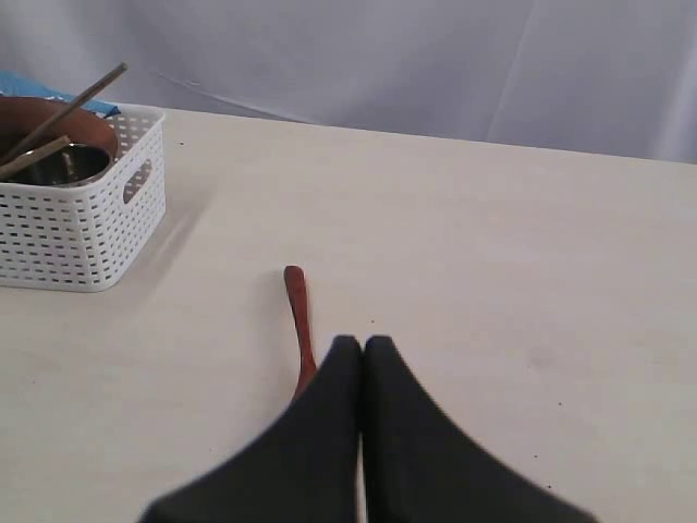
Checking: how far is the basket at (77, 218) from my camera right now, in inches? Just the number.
14.0
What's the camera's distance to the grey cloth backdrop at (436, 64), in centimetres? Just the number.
90.3
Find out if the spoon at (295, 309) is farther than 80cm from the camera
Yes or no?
No.
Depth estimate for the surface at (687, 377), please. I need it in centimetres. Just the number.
37.0
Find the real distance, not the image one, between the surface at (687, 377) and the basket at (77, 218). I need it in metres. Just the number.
0.424
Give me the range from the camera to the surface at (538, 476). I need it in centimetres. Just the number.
30.1
